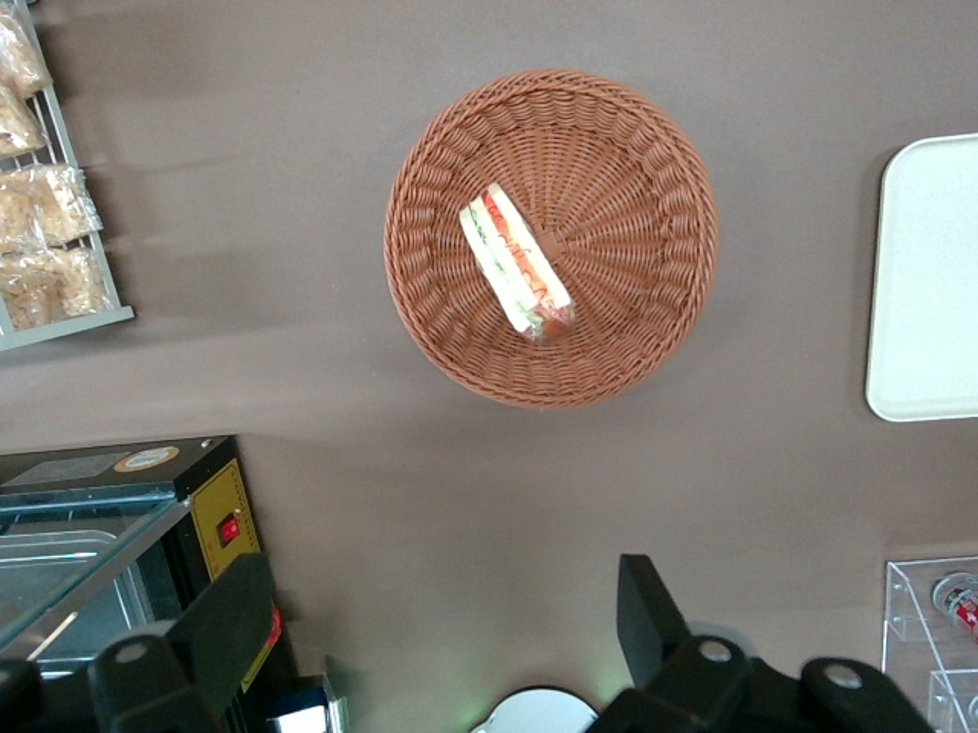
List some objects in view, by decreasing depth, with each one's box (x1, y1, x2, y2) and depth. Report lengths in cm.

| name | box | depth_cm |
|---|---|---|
| clear acrylic box | [883, 557, 978, 733] | 66.2 |
| white tray | [866, 134, 978, 421] | 57.3 |
| wrapped bread | [0, 255, 63, 330] | 56.0 |
| gray wire rack | [0, 0, 134, 351] | 55.4 |
| wrapped bread | [0, 163, 102, 246] | 55.3 |
| brown wicker basket | [385, 70, 717, 408] | 54.3 |

